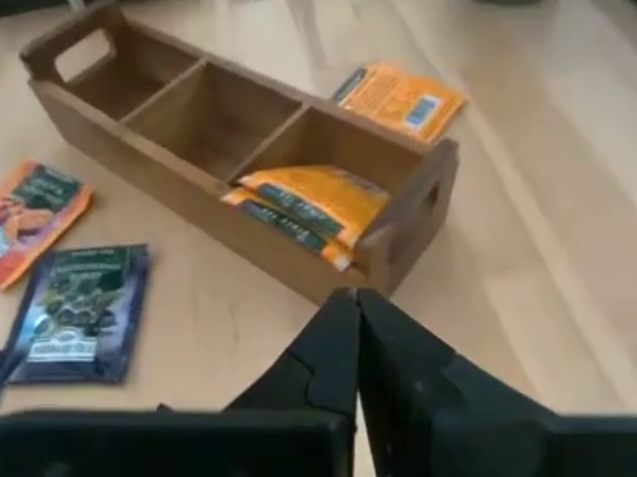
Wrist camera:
The scene depth at pixel column 90, row 189 is 28.9 centimeters.
The scene depth at pixel column 394, row 69 is 33.6 centimeters.
The scene depth at pixel column 234, row 44 is 37.1 centimeters.
The scene depth at the box seen at column 227, row 135 is 29.8 centimeters.
The scene depth at pixel column 610, row 120 is 29.8 centimeters.
The scene depth at pixel column 189, row 348 is 23.2 centimeters.
